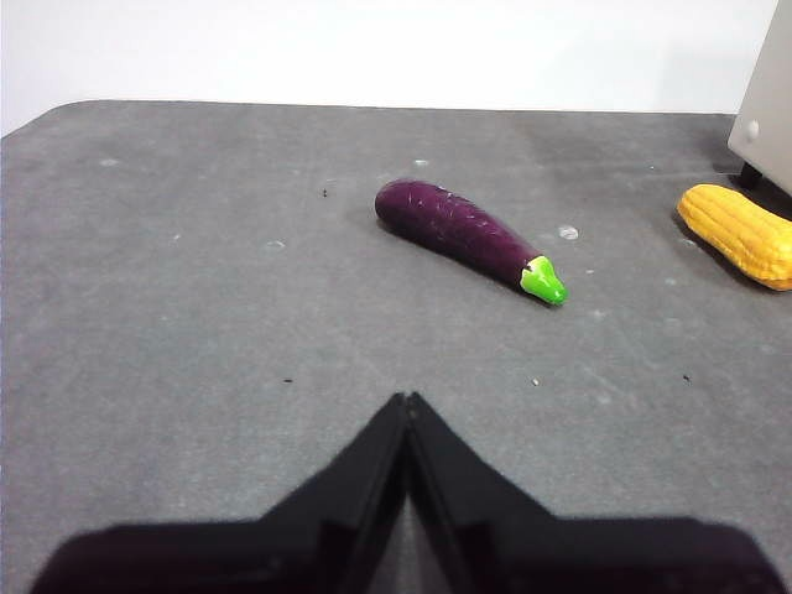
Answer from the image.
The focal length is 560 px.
gripper aperture needed for the eggplant (m)?
=> 0.038
Checking: how far is the eggplant from my camera right now (m)?
=> 0.406
